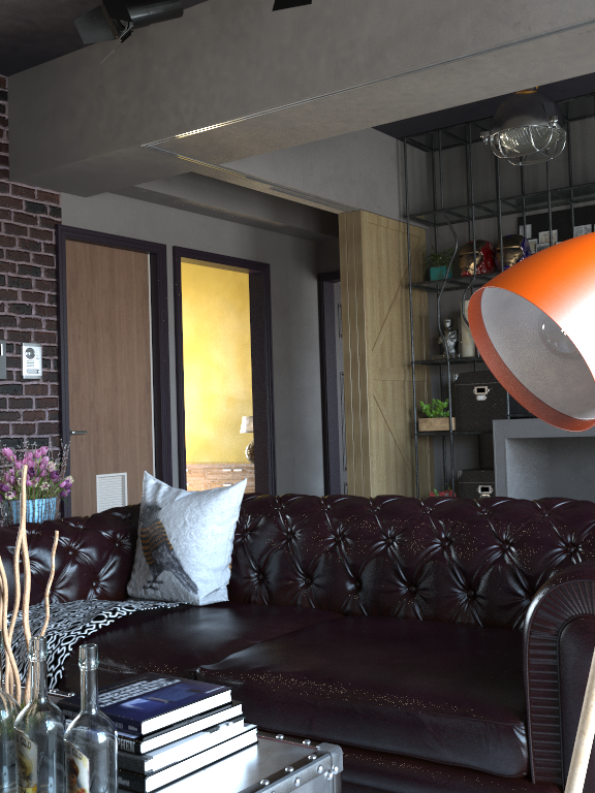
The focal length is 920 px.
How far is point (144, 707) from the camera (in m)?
1.819
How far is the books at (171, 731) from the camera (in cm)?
183.3
